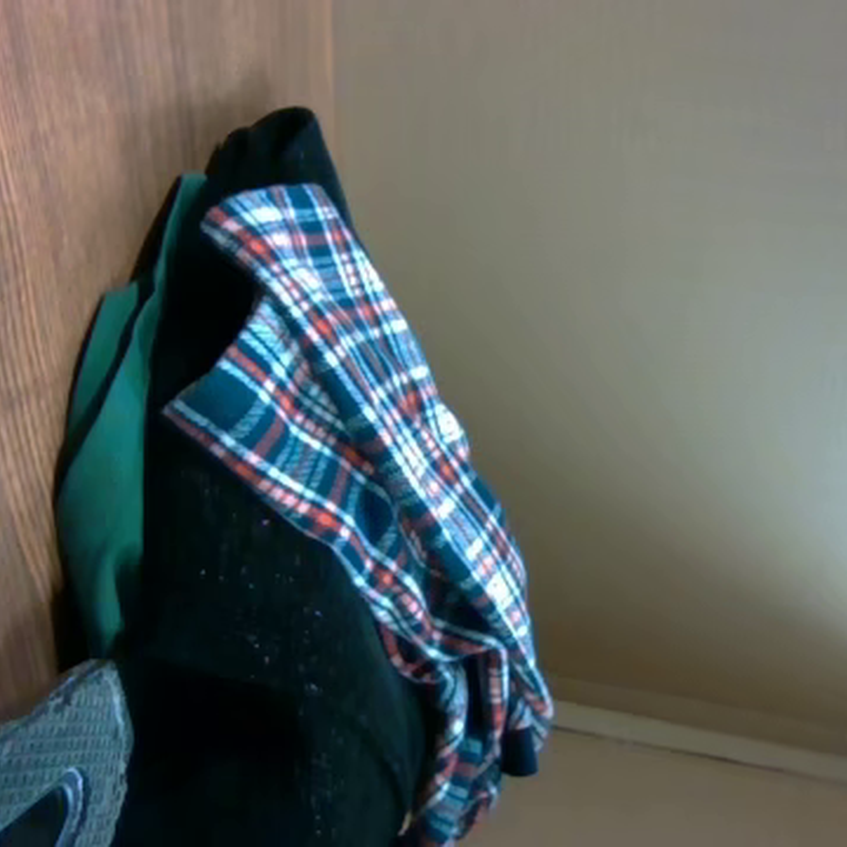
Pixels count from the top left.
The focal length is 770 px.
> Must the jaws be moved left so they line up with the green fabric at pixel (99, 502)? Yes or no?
yes
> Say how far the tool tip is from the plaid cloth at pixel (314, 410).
24.4 centimeters
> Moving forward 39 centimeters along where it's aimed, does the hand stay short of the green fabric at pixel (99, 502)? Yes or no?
no
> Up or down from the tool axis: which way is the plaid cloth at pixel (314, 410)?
down
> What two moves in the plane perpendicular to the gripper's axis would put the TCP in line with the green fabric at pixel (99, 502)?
14.8 centimeters to the left, 6.7 centimeters down
